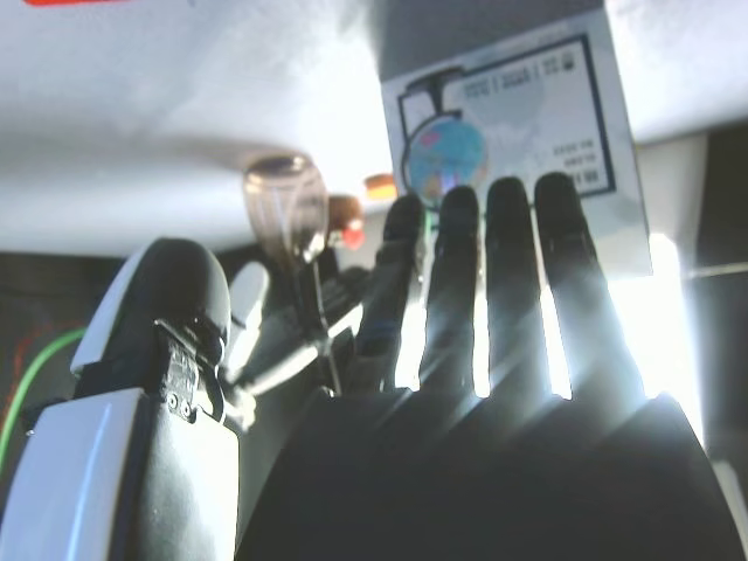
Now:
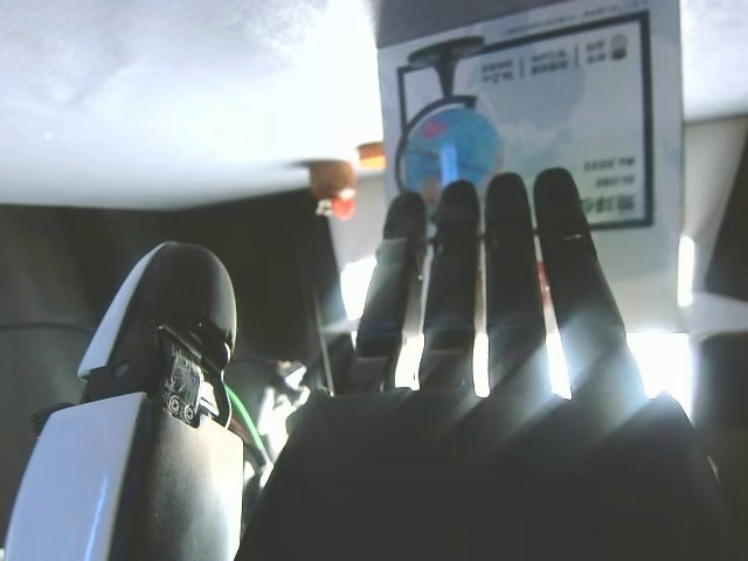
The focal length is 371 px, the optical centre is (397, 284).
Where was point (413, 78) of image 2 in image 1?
[410, 102]
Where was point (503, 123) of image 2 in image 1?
[485, 127]
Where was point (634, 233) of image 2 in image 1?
[601, 198]
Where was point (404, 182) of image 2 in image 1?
[410, 183]
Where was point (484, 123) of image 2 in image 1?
[470, 129]
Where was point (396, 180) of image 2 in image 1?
[403, 182]
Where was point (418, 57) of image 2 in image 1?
[414, 86]
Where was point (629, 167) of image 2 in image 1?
[589, 148]
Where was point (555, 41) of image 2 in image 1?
[519, 62]
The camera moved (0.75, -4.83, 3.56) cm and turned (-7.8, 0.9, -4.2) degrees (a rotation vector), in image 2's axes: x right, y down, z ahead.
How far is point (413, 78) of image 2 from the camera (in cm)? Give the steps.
Same point in image 1: (410, 102)
Lens distortion: small
Corrected for the turn = (410, 102) rotated by (7.8, -0.9, 4.2) degrees = (421, 36)
Disparity in y = 36 - 78 = -42 px
Pixels from centre = 36 - 284 = -248 px
Depth = (focal length × move down - pixels from centre × move ahead) / disparity = (371 × (-4.83) - (-248) × 3.56) / (-42) = (-1791.93 - (-882.88)) / (-42) = -909.05 / (-42) = 21.6 cm
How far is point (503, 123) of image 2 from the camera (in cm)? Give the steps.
Same point in image 1: (485, 127)
Lens distortion: small
Corrected for the turn = (485, 127) rotated by (7.8, -0.9, 4.2) degrees = (499, 72)
Disparity in y = 72 - 123 = -51 px
Pixels from centre = 72 - 284 = -212 px
Depth = (focal length × move down - pixels from centre × move ahead) / disparity = (371 × (-4.83) - (-212) × 3.56) / (-51) = (-1791.93 - (-754.72)) / (-51) = -1037.21 / (-51) = 20.3 cm
